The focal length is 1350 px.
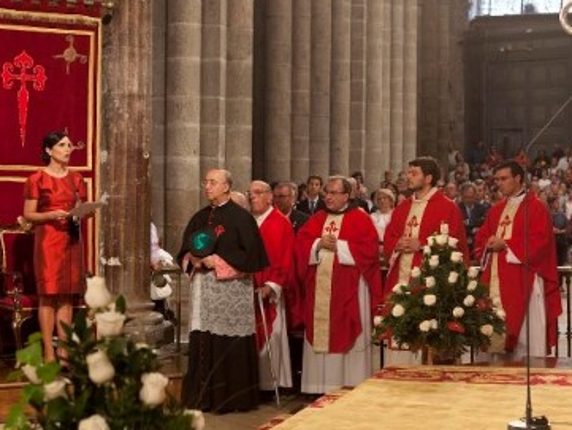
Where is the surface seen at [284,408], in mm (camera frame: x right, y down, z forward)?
(-13, 1565, 10915)

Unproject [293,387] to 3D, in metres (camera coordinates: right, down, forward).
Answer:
(0.07, 1.50, 11.71)

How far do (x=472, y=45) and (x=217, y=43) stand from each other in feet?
82.3

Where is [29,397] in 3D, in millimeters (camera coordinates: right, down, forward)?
(-678, 482, 3570)

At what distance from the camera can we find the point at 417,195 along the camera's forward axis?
11411mm

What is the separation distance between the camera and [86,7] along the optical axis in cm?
1032

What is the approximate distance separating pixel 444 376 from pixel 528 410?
7.64ft

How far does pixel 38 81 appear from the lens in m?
10.2

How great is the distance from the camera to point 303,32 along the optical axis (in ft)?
62.6

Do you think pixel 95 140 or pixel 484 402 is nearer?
pixel 484 402

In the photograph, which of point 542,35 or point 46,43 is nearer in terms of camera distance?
point 46,43

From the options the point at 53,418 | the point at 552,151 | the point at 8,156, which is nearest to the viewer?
the point at 53,418

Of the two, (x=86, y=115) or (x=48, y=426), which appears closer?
(x=48, y=426)

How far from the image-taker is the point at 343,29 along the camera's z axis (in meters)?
20.8

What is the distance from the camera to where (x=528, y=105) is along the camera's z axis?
38.4m

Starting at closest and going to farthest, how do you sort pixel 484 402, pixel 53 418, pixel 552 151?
pixel 53 418, pixel 484 402, pixel 552 151

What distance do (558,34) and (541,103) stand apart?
2.01m

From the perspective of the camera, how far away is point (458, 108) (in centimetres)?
3768

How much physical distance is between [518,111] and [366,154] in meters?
16.3

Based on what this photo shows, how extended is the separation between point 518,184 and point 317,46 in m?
8.88

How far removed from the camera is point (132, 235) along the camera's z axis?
11.1m

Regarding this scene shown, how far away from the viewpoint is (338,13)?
2087cm

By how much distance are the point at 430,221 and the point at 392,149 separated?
1600 centimetres
